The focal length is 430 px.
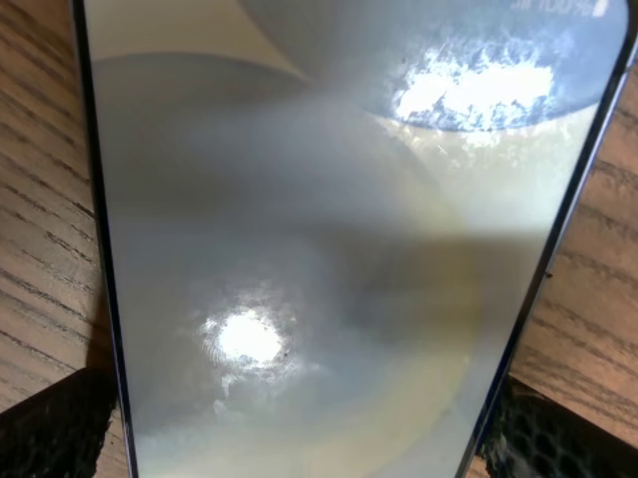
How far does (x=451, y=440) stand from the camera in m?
0.101

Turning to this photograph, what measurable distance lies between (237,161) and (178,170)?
0.010 meters

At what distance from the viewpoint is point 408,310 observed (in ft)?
0.282

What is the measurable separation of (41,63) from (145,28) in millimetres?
18

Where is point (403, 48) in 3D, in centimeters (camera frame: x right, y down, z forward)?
(1.3, -2.9, 6.6)

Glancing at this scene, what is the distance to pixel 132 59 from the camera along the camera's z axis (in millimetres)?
65

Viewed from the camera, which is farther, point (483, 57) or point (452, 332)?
point (452, 332)

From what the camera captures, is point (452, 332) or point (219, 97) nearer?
point (219, 97)

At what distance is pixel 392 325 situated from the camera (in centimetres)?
8.7

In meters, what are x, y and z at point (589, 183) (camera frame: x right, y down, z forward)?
(0.047, -0.010, 0.077)

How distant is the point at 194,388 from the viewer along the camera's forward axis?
0.092 m

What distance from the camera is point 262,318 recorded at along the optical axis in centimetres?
8.5

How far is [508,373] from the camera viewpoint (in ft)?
0.304

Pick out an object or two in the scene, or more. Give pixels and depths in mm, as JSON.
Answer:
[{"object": "phone", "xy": [324, 240], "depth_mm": 79}]

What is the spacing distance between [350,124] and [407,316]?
0.040 meters

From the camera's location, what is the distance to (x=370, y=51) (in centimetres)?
6.6

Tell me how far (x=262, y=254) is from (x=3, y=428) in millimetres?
49
